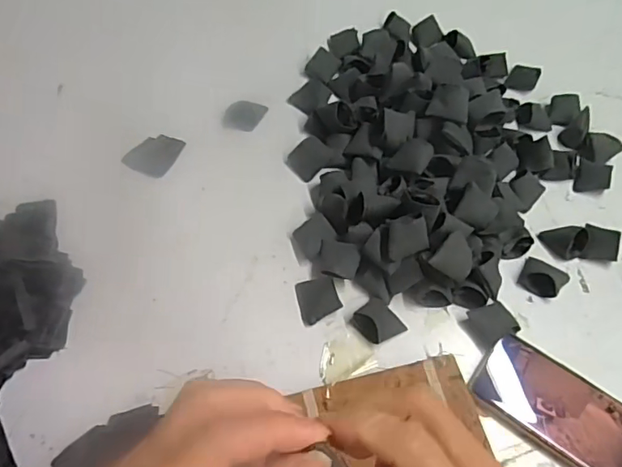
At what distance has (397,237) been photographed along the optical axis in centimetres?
46.3

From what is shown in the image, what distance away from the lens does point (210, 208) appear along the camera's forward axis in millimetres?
543

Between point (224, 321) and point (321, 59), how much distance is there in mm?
362

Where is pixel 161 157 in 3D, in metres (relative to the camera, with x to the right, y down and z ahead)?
(-0.160, -0.081, 0.571)

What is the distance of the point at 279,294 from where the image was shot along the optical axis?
0.492 meters

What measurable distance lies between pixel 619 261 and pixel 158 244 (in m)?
0.472

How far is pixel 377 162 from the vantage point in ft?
1.812

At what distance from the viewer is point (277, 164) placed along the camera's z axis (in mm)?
571

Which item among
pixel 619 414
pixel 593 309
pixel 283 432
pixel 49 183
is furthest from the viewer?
pixel 49 183

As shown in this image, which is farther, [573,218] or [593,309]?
[573,218]

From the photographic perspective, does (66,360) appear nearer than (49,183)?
Yes

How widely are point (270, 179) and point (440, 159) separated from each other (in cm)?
18.0

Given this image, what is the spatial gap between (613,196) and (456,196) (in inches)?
7.99

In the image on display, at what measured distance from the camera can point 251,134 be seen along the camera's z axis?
593 millimetres

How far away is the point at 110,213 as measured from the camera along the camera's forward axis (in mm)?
529

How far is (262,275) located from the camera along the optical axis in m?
0.504

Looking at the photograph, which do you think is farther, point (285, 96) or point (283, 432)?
point (285, 96)

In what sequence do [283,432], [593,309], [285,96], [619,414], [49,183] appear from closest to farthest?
[283,432]
[619,414]
[593,309]
[49,183]
[285,96]

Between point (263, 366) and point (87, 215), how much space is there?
9.36 inches

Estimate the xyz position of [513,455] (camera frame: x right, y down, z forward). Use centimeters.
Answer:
(17.2, 18.7, 41.8)

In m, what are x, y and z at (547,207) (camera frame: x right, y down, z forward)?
(0.261, -0.028, 0.562)

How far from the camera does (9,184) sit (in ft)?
1.811

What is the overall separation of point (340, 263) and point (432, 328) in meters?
0.105
